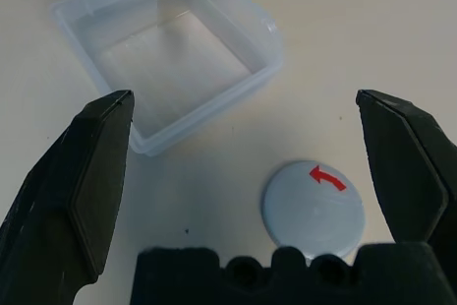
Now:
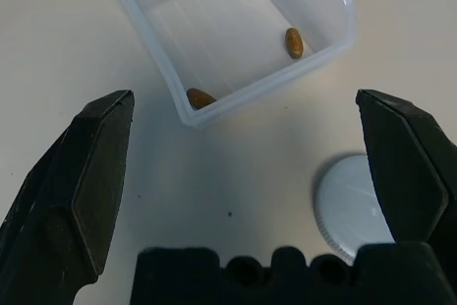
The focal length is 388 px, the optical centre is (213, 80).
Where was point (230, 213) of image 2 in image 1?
[187, 231]
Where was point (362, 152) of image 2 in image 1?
[301, 159]
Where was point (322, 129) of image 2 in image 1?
[265, 142]
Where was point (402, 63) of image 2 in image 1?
[332, 76]
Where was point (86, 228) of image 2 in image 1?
on the gripper
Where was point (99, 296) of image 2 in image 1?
out of view
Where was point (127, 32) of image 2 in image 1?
[81, 75]
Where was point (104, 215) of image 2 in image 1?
on the gripper
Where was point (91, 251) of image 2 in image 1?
on the gripper
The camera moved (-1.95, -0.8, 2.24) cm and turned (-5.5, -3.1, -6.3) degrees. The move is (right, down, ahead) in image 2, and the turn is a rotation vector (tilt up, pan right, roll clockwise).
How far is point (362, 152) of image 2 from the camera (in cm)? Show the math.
In image 1: (301, 159)
Lens distortion: small
With the camera's turn undone = (301, 159) rotated by (5.5, 3.1, 6.3) degrees = (315, 132)
Disparity in x = 315 - 362 = -47 px
Pixels from centre = 315 - 213 = 102 px
Depth = (focal length × move right - pixels from centre × move ahead) / disparity = (388 × (-1.95) - 102 × 2.24) / (-47) = (-756.6 - 228.48) / (-47) = -985.08 / (-47) = 21.0 cm
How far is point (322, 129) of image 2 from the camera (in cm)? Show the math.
In image 1: (265, 142)
Lens distortion: small
With the camera's turn undone = (265, 142) rotated by (5.5, 3.1, 6.3) degrees = (281, 111)
Disparity in x = 281 - 322 = -41 px
Pixels from centre = 281 - 213 = 68 px
Depth = (focal length × move right - pixels from centre × move ahead) / disparity = (388 × (-1.95) - 68 × 2.24) / (-41) = (-756.6 - 152.32) / (-41) = -908.92 / (-41) = 22.2 cm
